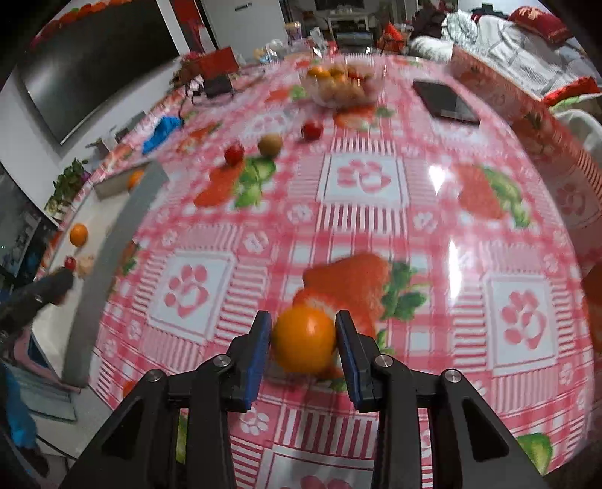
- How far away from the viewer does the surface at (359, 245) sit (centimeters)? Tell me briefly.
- About 15.4 centimeters.
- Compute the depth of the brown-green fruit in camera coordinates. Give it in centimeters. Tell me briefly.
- Estimated at 21.0 centimeters.
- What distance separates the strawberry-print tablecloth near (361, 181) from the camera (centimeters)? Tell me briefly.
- 18.4 centimeters from the camera.
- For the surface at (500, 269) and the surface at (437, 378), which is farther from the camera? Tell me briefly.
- the surface at (500, 269)
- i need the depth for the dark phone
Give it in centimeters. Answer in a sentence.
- The camera is 23.2 centimeters from the dark phone.
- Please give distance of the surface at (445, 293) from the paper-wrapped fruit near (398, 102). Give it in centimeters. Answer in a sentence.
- I don't see any paper-wrapped fruit in this image.
